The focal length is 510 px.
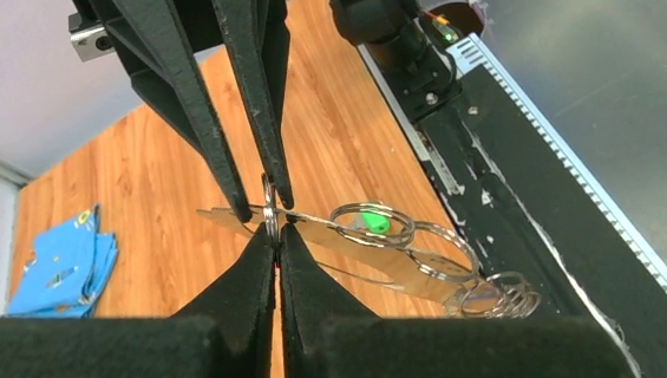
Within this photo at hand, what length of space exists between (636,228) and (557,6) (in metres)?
0.273

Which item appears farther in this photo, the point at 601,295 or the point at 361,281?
the point at 361,281

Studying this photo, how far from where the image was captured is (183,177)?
0.753 meters

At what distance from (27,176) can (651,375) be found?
1.055m

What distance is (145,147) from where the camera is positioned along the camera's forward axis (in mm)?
829

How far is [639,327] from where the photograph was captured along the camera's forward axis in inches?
16.94

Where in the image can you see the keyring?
(270, 215)

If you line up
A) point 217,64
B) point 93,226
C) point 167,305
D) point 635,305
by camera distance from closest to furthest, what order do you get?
point 635,305, point 167,305, point 93,226, point 217,64

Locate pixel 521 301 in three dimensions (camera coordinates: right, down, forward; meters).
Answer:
(0.166, 0.100, 0.479)

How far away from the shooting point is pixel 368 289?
1.792 ft

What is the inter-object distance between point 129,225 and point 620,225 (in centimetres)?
63.5

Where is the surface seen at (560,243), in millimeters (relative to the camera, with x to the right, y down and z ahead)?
(202, 49, 483)

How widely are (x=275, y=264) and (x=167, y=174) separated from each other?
0.701 meters

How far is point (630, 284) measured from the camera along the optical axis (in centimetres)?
44.6

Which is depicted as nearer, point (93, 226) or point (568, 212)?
point (568, 212)

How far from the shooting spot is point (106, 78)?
884 mm

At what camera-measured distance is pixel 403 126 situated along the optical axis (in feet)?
2.027

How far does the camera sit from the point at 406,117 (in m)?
0.619

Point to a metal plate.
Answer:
[350, 253]
